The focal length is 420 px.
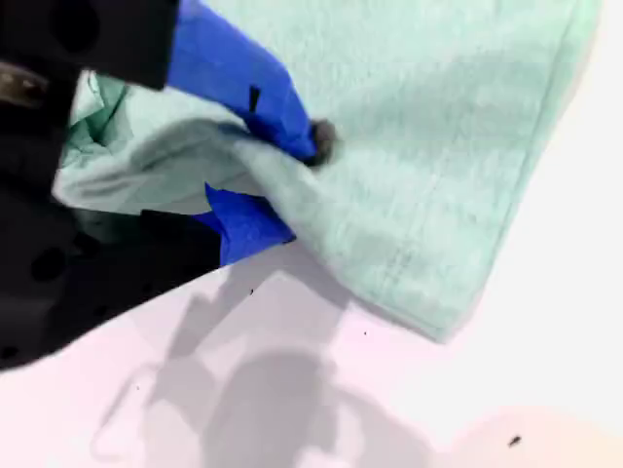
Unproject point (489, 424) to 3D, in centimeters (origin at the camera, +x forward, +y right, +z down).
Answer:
(10.9, 4.0, 5.6)

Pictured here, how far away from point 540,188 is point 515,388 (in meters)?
0.06

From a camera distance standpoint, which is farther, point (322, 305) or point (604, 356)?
point (322, 305)

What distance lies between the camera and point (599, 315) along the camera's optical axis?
0.11 metres

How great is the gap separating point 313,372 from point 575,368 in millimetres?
73

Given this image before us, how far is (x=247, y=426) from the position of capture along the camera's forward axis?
140 mm

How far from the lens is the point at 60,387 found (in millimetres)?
188

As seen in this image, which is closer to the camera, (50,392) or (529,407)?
(529,407)

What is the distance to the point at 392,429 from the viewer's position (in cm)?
12.0

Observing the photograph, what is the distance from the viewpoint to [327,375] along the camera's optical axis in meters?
0.13

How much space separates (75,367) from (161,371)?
5.2 centimetres

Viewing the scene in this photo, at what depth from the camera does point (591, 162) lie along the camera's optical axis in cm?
11.6

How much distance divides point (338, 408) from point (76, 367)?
5.07 inches

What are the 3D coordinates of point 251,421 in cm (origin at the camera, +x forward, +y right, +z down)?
(14.0, -2.7, 7.1)

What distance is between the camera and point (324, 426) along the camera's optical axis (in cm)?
12.8

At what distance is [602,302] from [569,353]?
1.6cm

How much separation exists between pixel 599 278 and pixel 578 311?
0.01 m

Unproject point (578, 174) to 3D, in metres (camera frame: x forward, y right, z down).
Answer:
(0.117, 0.067, -0.016)

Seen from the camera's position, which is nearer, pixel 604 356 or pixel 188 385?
pixel 604 356

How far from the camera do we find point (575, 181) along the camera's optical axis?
0.382 feet

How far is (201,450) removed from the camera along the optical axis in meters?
0.14
